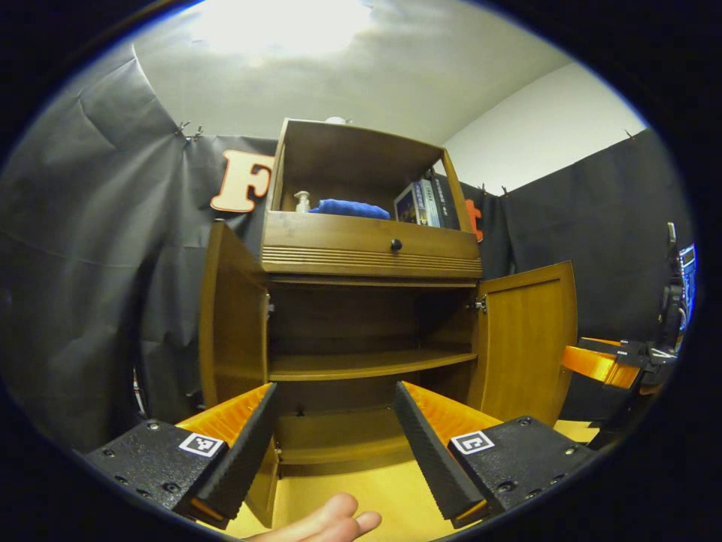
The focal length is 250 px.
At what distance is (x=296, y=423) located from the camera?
60.3 cm

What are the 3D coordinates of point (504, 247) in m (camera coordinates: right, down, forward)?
(0.817, -0.154, 1.187)

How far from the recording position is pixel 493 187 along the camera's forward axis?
1.485m

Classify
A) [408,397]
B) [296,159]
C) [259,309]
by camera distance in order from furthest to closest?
[296,159] > [259,309] > [408,397]

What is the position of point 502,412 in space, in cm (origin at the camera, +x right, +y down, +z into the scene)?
(36.3, 38.8, 41.8)

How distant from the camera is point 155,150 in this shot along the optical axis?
48.9 centimetres

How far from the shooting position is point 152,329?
1.534ft

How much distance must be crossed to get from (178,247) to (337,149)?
0.650m

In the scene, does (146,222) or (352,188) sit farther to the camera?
(352,188)

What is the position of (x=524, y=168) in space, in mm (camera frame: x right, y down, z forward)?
(1223, -842, 1309)

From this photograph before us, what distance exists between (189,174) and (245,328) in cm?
83.4

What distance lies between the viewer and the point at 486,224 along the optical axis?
1.207 m

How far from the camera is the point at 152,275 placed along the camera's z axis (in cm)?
49.8

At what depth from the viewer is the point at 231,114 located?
48.69 inches

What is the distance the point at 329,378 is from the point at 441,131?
7.980 ft

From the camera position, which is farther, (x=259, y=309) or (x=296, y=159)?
(x=296, y=159)

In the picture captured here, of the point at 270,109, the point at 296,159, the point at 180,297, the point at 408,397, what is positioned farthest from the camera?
the point at 270,109

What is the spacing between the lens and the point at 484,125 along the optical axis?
5.283ft

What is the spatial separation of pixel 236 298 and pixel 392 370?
38.7cm

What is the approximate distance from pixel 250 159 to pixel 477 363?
1123 millimetres

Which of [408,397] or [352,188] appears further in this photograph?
[352,188]

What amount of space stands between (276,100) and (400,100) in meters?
0.998

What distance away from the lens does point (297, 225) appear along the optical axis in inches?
18.11
